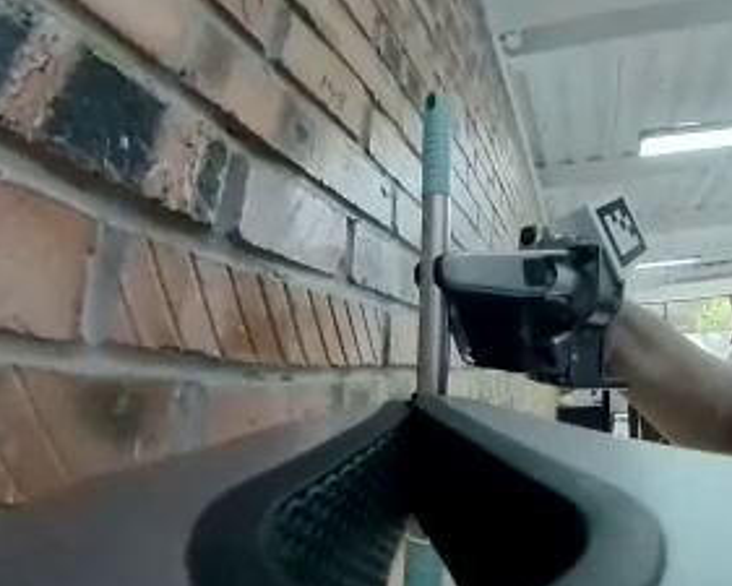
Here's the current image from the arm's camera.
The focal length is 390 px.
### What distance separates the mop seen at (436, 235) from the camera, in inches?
It's 10.6 in away.

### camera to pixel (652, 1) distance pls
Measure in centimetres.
Roughly 90.7 cm.

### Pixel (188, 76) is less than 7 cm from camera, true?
no

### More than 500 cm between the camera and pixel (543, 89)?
no

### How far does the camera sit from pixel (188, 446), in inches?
7.1 in from the camera.

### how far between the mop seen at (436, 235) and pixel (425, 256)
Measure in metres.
Just about 0.016 m.

